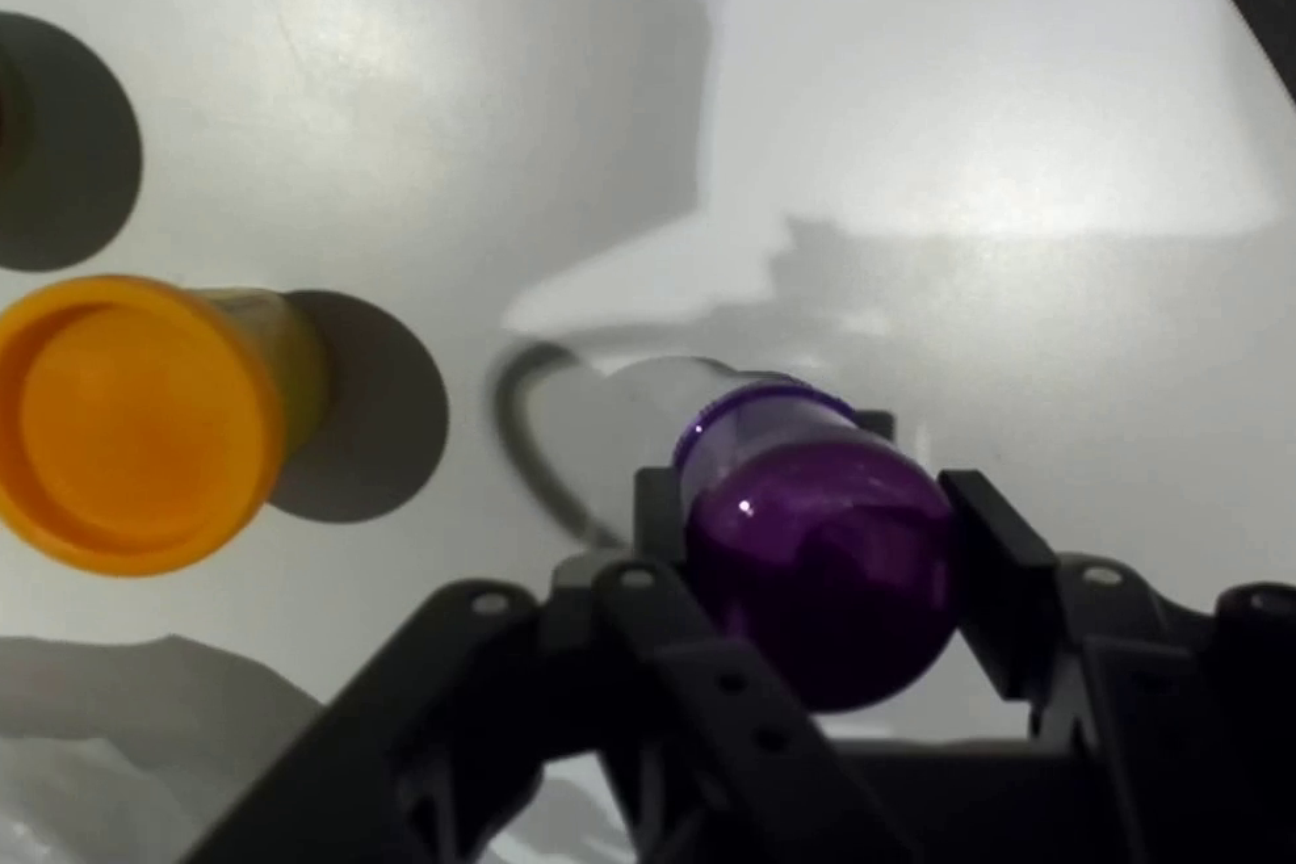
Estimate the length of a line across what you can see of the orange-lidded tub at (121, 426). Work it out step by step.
True size ~ 5.1 cm
Edges: (122, 576), (156, 281)
Size in pixels = sqrt((156 - 122)**2 + (576 - 281)**2) = 297 px
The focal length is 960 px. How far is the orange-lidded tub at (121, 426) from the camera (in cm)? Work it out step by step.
Distance = focal length * true size / size in pixels = 960 * 5.1 / 297 = 16.5 cm
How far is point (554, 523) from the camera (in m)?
0.219
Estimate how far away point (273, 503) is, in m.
0.219
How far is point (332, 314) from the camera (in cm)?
20.8
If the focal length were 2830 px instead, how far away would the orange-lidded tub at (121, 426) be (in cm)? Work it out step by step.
Distance = focal length * true size / size in pixels = 2830 * 5.1 / 297 = 48.6 cm
